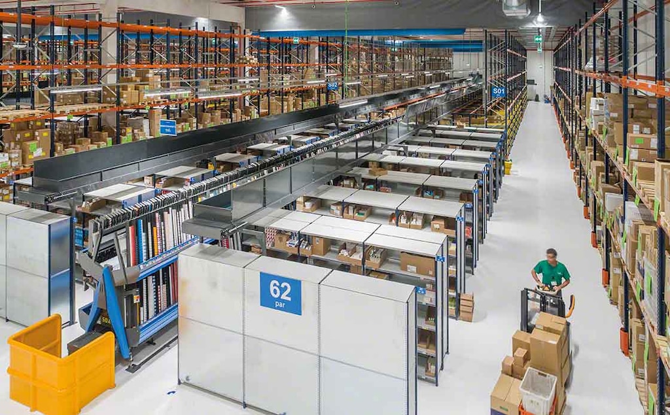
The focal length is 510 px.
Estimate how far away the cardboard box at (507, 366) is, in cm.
529.7
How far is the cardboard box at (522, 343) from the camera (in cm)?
559.8
